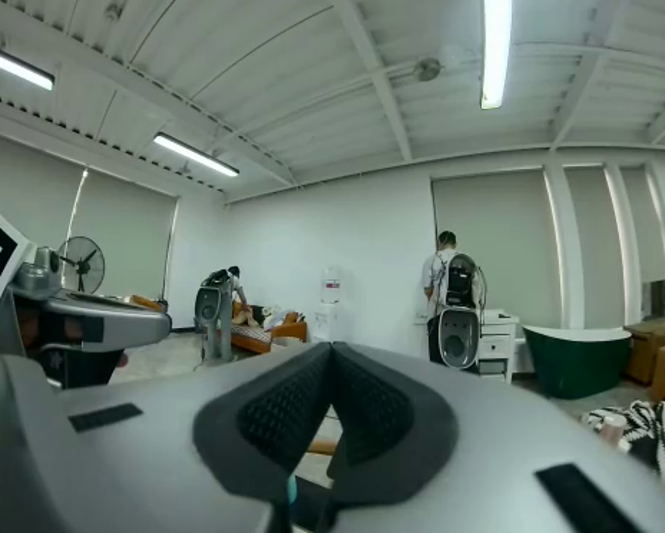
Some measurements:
**depth check: the spot at x=205, y=212 vs the spot at x=328, y=304, which is farther**
I think the spot at x=205, y=212.

**The spot at x=197, y=212 closer than 2 m to the lens?**
No.

**What distance separates the spot at x=422, y=264 from the camera? Round it.**
Looks like 2.5 m.

**what depth is the spot at x=374, y=285 at
Round it.**
Close to 2.8 m.

